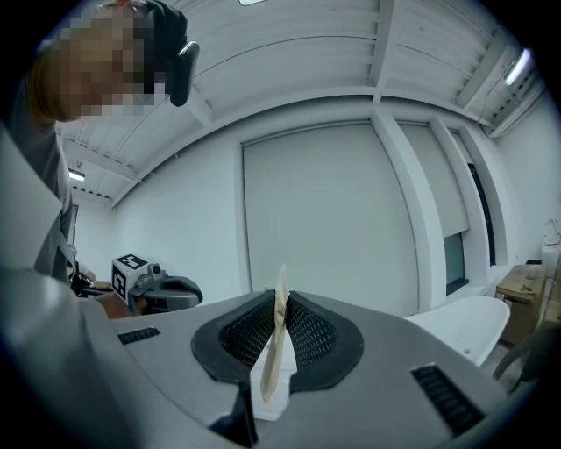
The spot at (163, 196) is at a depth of 137.2 cm.
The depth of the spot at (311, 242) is 105.8 cm.
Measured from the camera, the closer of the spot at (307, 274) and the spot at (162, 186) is the spot at (307, 274).
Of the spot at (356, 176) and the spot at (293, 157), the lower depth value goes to the spot at (356, 176).
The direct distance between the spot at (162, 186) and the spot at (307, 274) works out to 209.4 cm.
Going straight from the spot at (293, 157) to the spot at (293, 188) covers 34.1 cm.
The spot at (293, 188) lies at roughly 116.3 cm from the camera.
